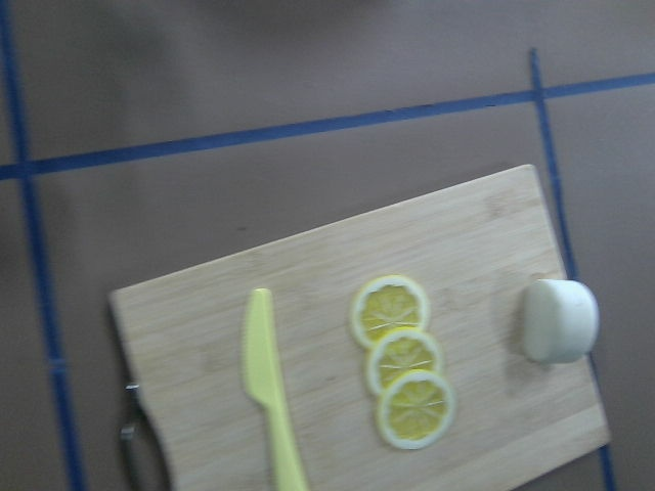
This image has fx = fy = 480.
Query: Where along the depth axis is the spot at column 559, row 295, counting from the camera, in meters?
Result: It's roughly 0.353 meters from the lens.
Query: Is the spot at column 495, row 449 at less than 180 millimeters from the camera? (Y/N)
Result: N
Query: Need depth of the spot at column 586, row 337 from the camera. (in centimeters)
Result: About 35.0 centimeters.
